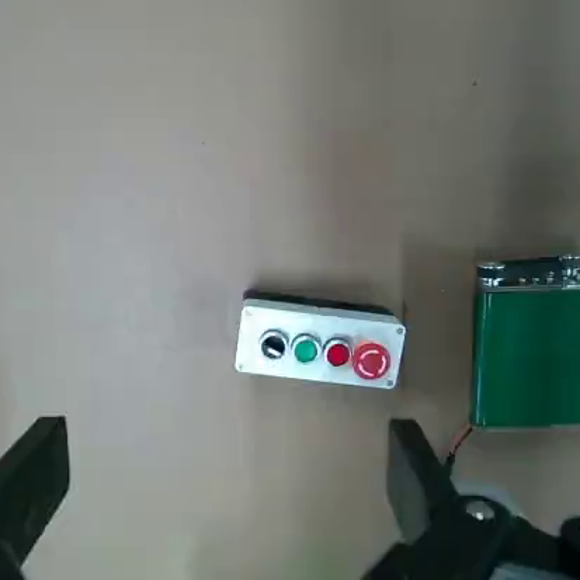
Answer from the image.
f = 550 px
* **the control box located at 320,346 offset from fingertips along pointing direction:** 39 cm
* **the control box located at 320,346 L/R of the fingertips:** Right
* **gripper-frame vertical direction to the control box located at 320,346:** Down
